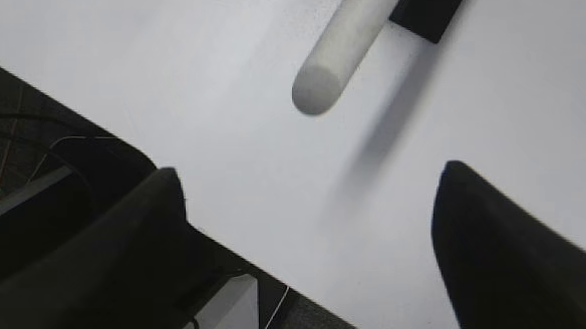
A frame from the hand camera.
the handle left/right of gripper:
Right
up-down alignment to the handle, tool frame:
Up: 26 mm
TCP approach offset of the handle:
79 mm
